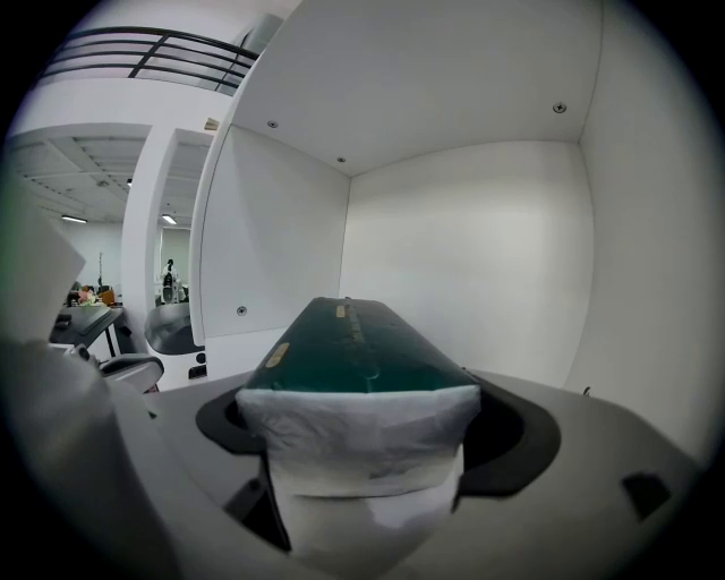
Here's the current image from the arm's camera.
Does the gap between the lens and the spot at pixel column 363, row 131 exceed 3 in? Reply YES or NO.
YES.
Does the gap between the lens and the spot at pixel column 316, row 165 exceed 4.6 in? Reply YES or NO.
YES.
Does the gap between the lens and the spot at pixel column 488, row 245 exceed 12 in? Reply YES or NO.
NO.
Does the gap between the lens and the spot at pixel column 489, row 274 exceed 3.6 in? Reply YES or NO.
YES.
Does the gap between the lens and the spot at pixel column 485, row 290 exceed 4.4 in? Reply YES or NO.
YES.
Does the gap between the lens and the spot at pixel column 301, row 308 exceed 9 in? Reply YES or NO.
YES.
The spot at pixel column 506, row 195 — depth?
Roughly 6.1 in from the viewpoint.
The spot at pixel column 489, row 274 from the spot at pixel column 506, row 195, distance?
I'd say 3.9 in.
